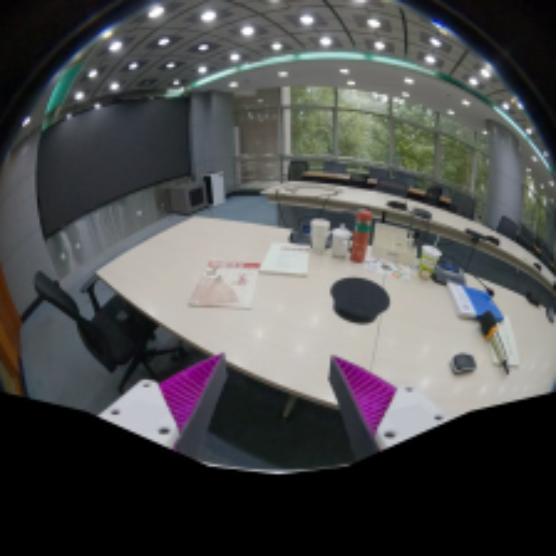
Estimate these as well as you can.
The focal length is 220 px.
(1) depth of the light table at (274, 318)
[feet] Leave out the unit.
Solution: 2.0
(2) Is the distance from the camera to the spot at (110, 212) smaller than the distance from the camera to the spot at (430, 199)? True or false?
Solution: false
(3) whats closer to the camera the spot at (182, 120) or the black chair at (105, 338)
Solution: black chair at (105, 338)
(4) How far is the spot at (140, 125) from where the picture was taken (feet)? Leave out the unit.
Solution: 8.8
